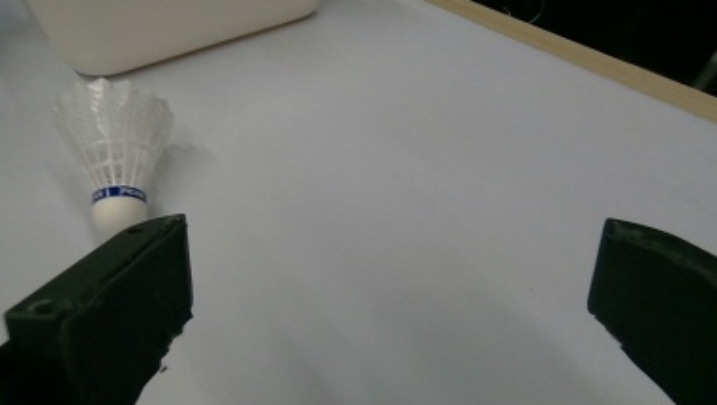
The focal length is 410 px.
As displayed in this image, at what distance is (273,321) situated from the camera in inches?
7.42

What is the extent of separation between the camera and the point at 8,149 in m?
0.26

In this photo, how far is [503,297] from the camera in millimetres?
200

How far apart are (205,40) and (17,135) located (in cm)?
15.5

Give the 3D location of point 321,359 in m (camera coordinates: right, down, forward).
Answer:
(-0.016, 0.068, 0.177)

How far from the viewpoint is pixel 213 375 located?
0.17m

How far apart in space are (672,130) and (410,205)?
0.21m

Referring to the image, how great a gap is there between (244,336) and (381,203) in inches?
4.11

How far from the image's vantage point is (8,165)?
0.828 feet

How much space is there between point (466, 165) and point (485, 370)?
0.13 m

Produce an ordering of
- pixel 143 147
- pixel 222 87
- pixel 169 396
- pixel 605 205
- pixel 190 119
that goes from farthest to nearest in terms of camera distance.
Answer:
pixel 222 87 > pixel 190 119 > pixel 605 205 > pixel 143 147 > pixel 169 396

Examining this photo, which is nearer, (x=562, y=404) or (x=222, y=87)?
(x=562, y=404)

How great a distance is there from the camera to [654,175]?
259mm

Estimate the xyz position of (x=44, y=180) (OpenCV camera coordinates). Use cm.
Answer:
(-19.4, -1.3, 24.5)

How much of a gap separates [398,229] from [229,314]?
0.10 m

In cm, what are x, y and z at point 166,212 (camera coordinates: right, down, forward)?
(-11.0, 0.6, 23.0)

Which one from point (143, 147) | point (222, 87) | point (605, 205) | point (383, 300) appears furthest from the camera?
point (222, 87)

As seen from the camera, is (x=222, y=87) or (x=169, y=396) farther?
(x=222, y=87)

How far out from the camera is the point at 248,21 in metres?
0.36

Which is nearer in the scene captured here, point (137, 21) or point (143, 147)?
point (143, 147)

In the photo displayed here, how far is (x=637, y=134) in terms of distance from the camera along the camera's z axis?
28.8 cm

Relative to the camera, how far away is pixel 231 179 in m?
0.25

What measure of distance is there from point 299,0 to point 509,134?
9.26 inches
